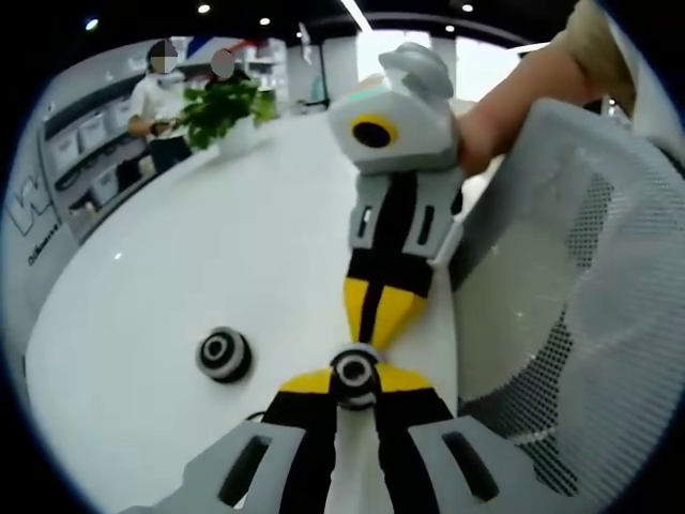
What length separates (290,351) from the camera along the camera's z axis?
15.4cm

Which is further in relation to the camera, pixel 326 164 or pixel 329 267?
pixel 326 164

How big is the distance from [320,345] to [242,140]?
29.40 inches

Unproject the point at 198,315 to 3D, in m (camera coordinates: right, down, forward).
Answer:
(-0.147, 0.051, 0.180)

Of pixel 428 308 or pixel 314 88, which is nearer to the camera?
pixel 428 308

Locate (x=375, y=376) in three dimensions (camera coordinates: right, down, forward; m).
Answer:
(0.013, 0.062, 0.112)

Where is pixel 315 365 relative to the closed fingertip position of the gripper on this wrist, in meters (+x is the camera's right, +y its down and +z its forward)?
(-0.028, 0.013, 0.029)

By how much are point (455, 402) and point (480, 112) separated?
0.25 metres

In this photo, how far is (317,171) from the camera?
0.41 meters

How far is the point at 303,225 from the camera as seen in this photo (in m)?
0.27

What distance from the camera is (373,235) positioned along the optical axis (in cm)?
15.4

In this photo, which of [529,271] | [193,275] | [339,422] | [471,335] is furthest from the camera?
[193,275]

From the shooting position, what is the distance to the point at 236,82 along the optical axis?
1.628 feet

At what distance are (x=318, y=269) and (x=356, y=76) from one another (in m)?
4.98

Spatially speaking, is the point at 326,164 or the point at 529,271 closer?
the point at 529,271

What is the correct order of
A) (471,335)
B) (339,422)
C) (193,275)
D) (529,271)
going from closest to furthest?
(339,422) → (529,271) → (471,335) → (193,275)

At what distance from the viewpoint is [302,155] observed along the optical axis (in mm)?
510

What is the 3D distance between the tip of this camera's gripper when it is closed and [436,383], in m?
0.06

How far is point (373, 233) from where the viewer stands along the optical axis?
6.08 inches

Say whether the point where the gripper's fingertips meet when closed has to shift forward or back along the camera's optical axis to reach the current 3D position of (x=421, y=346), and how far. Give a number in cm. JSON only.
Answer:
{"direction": "forward", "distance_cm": 3.5}

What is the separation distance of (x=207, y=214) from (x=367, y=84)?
348 mm

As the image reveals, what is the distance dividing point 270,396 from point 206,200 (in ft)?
1.35

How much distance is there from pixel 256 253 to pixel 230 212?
13.9cm

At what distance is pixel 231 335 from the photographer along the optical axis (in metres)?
0.14

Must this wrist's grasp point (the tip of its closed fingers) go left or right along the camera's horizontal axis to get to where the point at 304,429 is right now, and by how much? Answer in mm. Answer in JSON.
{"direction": "left", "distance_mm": 17}

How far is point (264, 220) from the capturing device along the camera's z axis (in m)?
0.29

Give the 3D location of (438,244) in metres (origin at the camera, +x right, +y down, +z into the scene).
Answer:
(0.051, -0.010, 0.125)
